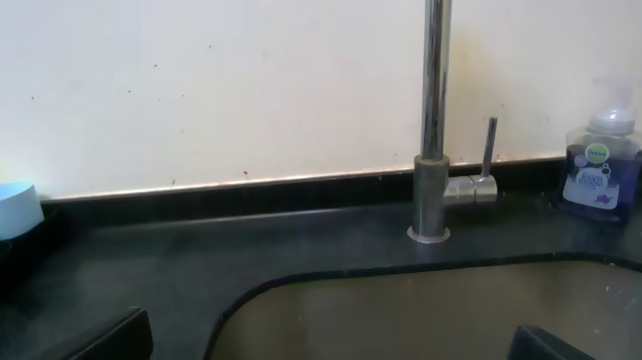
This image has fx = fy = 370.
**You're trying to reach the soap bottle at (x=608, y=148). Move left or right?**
right

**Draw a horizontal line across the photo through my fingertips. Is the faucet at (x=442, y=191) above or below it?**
above

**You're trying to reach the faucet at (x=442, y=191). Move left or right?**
right

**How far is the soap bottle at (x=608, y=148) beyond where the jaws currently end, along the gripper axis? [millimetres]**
313 mm

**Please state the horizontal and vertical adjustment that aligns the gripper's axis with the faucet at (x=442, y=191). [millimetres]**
113 mm to the right, then 93 mm down

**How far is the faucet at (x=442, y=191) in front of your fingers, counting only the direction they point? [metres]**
0.281 m

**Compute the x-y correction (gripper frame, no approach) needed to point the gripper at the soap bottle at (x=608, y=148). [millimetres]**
293 mm to the right, then 55 mm down

